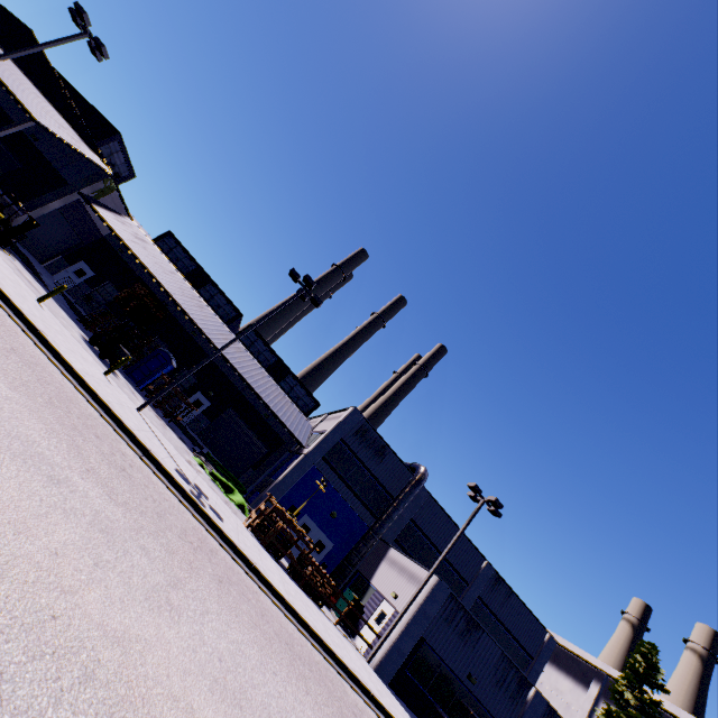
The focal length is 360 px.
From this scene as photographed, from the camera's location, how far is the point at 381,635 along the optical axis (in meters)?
18.0

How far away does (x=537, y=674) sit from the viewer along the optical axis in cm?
2750

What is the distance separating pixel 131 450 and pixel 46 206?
2338cm

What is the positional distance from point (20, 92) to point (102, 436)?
24452 millimetres

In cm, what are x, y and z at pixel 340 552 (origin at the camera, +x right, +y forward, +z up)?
(-128, 2473, -1333)

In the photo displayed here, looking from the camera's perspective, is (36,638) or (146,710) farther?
(146,710)

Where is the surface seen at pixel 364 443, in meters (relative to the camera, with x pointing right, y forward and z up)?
(0.38, 26.88, -6.34)

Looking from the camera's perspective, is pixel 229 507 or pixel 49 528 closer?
pixel 49 528

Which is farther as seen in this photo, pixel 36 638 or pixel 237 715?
pixel 237 715

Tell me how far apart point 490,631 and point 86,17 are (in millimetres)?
44903

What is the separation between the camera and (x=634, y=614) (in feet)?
164

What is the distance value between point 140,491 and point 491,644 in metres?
19.6

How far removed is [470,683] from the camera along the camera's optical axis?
17.9 m

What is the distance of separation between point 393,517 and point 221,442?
15.6 m

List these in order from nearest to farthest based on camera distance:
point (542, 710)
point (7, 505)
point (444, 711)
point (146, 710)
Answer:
point (146, 710) → point (7, 505) → point (444, 711) → point (542, 710)

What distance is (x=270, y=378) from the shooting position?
32594 millimetres

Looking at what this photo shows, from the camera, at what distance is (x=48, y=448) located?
6.22 metres

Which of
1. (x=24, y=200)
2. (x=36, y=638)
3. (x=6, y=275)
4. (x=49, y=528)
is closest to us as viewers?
(x=36, y=638)

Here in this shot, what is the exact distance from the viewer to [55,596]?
3.73 m

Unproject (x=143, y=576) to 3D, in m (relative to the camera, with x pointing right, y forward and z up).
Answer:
(-3.38, 5.62, -3.40)

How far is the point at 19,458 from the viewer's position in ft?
17.0

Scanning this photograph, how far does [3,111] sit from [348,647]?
1526 inches

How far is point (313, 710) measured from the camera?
7.38 metres
